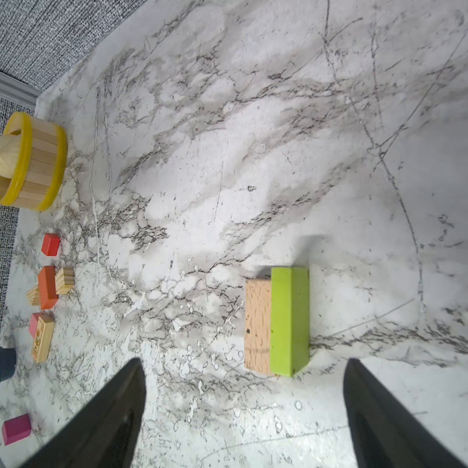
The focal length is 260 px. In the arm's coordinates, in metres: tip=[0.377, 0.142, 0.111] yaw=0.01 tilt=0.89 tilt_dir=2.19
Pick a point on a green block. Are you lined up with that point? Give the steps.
Green block: pixel (288, 320)
Spot straight below the gripper: (329, 334)
Error right in the image ≈ -0.014 m
Error up in the image ≈ 0.010 m
Image right, in the arm's axes = (cos(yaw), sin(yaw)) = (cos(0.01), sin(0.01)) = (1.000, 0.010)
Image up, in the arm's axes = (-sin(yaw), cos(yaw)) = (-0.010, 1.000)
Move = error right × image right + error up × image up = -0.014 × (1.000, 0.010) + 0.010 × (-0.010, 1.000) = (-0.014, 0.010) m
Target = tip + move = (0.377, 0.142) + (-0.014, 0.010) = (0.363, 0.152) m
Distance to move = √((-0.014)² + 0.010²) = 0.017 m
Lined up (within 0.02 m)? 0.017 < 0.02, so yes
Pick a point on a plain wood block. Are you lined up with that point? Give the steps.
Plain wood block: pixel (257, 324)
Spot straight below the gripper: (329, 334)
Error right in the image ≈ -0.046 m
Error up in the image ≈ 0.004 m
Image right, in the arm's axes = (cos(yaw), sin(yaw)) = (cos(0.01), sin(0.01)) = (1.000, 0.010)
Image up, in the arm's axes = (-sin(yaw), cos(yaw)) = (-0.010, 1.000)
Move = error right × image right + error up × image up = -0.046 × (1.000, 0.010) + 0.004 × (-0.010, 1.000) = (-0.046, 0.004) m
Target = tip + move = (0.377, 0.142) + (-0.046, 0.004) = (0.331, 0.146) m
Distance to move = √((-0.046)² + 0.004²) = 0.046 m
Lined up (within 0.02 m)? 0.046 ≥ 0.02, so no
